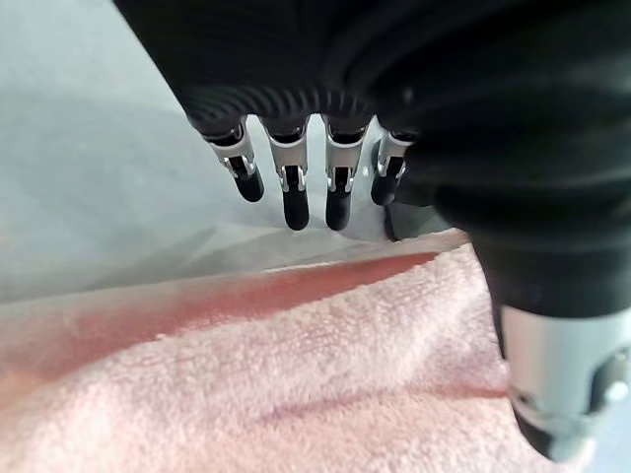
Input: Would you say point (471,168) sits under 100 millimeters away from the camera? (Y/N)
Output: Y
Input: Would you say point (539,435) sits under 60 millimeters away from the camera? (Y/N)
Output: N
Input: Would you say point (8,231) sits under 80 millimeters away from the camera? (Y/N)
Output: N
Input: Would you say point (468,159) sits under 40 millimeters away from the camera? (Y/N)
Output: N
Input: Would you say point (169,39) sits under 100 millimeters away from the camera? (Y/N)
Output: Y
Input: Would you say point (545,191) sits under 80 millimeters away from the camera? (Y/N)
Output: Y
